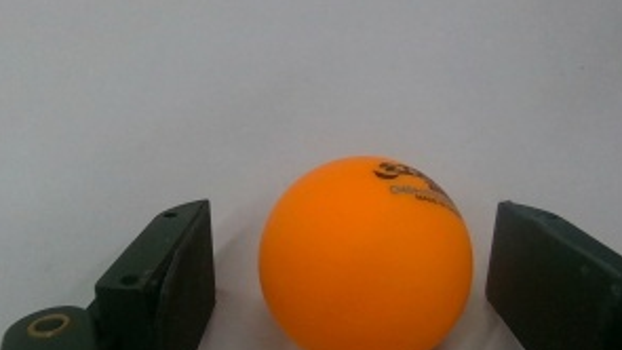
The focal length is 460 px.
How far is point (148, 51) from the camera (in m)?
0.144
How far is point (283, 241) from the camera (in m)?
0.079
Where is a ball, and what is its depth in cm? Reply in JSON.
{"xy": [365, 262], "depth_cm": 7.4}
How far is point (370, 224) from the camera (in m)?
0.074
